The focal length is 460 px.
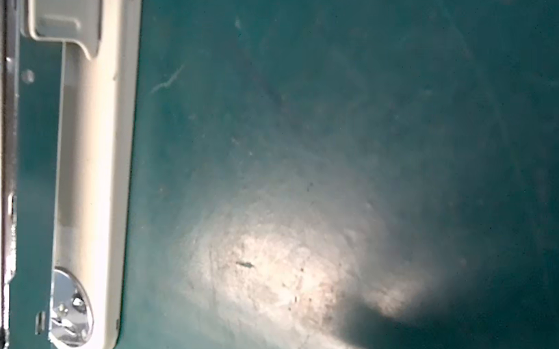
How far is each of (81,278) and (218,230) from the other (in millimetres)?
56

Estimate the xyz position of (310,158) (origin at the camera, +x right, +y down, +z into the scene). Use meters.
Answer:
(0.007, -0.003, 0.114)

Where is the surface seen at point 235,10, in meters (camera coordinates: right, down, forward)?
(-0.011, -0.037, 0.118)

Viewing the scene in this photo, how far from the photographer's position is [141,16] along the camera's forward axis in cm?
13.1

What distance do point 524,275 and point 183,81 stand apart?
0.093 meters

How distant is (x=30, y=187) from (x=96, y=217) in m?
0.022

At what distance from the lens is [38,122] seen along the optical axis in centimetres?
12.4

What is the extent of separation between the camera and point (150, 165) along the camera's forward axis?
0.138m

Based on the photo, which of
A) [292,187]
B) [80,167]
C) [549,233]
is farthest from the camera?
[80,167]

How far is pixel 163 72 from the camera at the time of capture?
0.131m

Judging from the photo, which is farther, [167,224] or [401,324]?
[167,224]

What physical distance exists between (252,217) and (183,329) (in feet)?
0.151

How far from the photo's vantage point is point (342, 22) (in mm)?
107

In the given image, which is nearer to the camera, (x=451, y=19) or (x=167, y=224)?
(x=451, y=19)

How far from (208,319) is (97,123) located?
0.064m

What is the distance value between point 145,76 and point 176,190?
0.104 feet

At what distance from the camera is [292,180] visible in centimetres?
11.7

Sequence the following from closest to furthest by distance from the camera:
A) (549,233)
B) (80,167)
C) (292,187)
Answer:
(549,233), (292,187), (80,167)

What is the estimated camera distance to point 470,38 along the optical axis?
0.315 ft

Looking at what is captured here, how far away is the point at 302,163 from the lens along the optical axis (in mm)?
115

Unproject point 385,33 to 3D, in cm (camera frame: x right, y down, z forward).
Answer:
(2.2, -2.7, 10.3)

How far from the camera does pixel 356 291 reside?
0.113 metres

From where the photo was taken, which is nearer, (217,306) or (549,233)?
(549,233)
